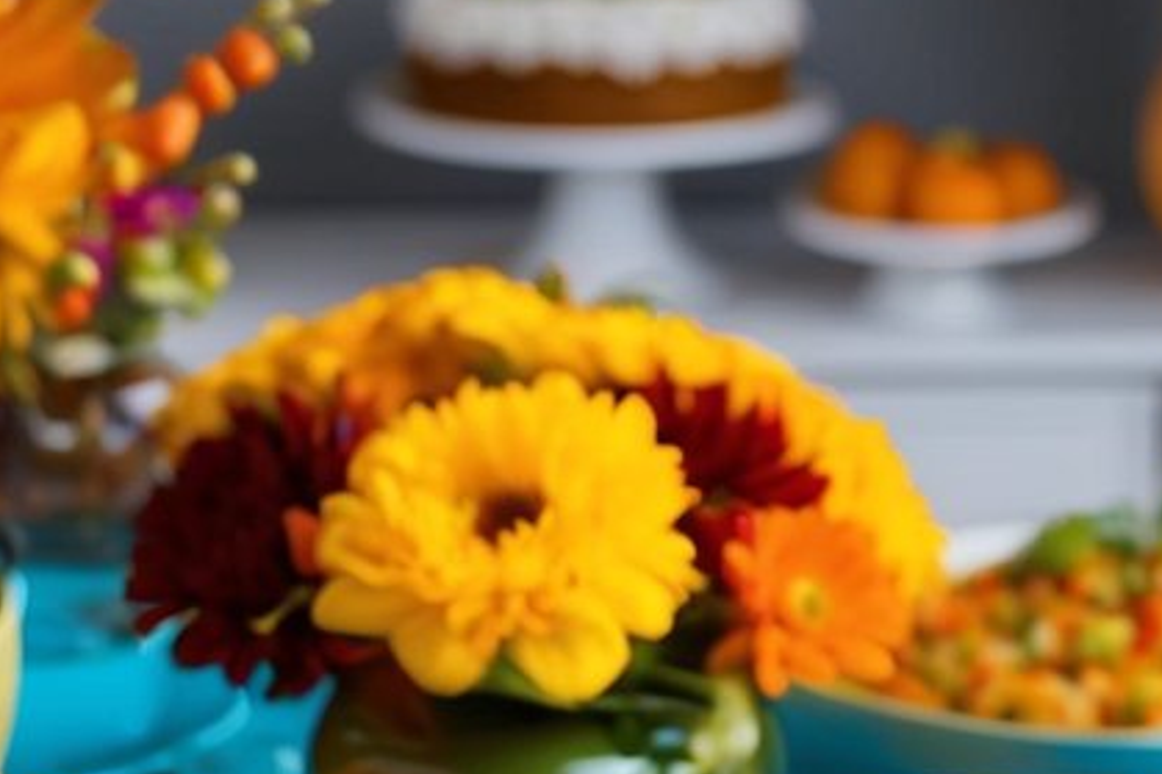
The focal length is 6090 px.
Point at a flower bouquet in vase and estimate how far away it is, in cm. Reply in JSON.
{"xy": [522, 631], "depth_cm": 180.0}
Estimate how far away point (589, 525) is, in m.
1.797
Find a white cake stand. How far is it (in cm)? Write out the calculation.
Position in the image: (603, 181)
Edge pixels: (370, 142), (808, 151)
Size in pixels = sqrt((808 - 370)**2 + (151 - 142)**2) = 438 px
True size ~ 25.8 cm
Depth = focal length * true size / size in pixels = 6090 * 25.8 / 438 = 358.7 cm
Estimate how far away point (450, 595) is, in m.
1.790
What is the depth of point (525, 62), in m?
3.477
